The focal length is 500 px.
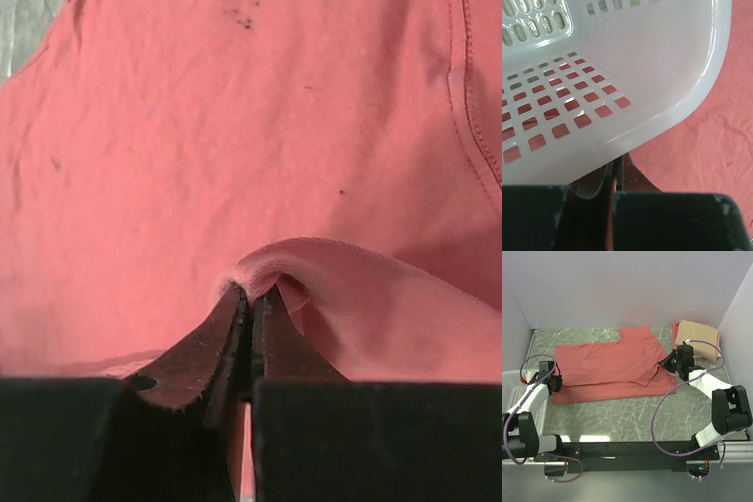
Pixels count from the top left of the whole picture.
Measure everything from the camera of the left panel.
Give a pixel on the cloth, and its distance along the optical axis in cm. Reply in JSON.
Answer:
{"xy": [238, 122], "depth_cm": 28.0}

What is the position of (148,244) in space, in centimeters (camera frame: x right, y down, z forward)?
(-7.3, -0.5, 35.8)

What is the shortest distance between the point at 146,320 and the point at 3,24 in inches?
12.85

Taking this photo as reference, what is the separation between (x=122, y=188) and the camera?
0.368 metres

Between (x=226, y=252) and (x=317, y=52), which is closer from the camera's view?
(x=317, y=52)

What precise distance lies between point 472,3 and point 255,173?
136 millimetres

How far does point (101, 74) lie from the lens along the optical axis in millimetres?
365

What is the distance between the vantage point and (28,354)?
54.1 centimetres

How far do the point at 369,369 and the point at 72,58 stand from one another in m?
0.339

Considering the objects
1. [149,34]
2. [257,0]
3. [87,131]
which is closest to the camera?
[257,0]

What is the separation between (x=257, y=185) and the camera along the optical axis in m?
0.278

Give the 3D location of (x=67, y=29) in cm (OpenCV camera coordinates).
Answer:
(-14.4, -17.3, 38.3)

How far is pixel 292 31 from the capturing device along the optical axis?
0.245 m

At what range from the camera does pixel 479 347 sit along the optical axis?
185mm

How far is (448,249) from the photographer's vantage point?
0.683 feet

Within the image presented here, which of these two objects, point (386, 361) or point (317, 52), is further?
point (317, 52)

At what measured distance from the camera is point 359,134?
22.9cm
